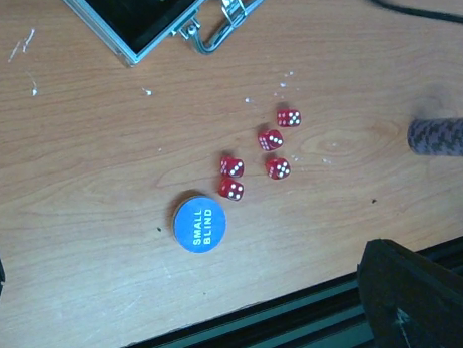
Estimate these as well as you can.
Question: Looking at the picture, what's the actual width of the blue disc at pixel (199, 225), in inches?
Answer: I'd say 1.8 inches.

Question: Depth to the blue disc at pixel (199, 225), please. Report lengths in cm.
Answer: Somewhere near 33.1 centimeters.

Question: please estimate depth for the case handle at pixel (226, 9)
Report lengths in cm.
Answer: 34.2 centimeters from the camera.

